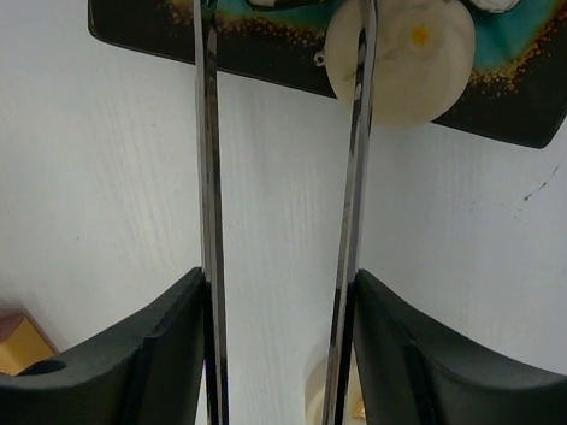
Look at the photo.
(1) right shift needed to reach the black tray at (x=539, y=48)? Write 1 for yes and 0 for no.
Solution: 1
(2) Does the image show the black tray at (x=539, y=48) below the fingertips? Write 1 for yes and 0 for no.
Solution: 0
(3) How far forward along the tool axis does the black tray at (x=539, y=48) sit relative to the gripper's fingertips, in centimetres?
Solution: Roughly 9.9 cm
